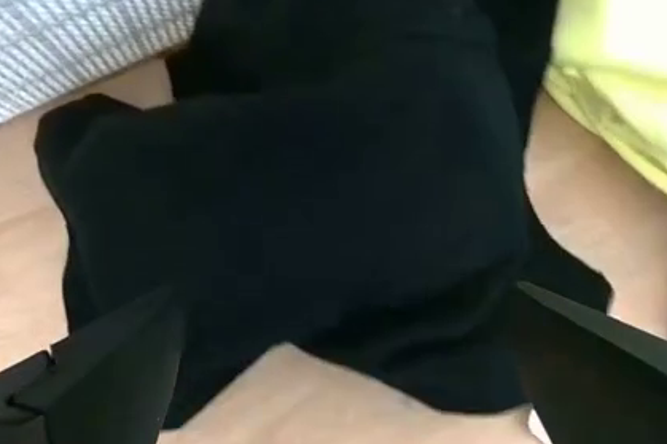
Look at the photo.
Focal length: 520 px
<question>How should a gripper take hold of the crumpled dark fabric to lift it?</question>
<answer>Pinch an edge or fold</answer>
<question>how should u move the fingers to reach the black cloth near (320, 191) (side, height, depth)
I need it in cm. Tell me briefly.</question>
<answer>That's 0.2cm to the left, 0.8cm up and 4.9cm forward.</answer>
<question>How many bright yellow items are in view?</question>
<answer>One</answer>
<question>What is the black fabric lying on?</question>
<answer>A light tan surface</answer>
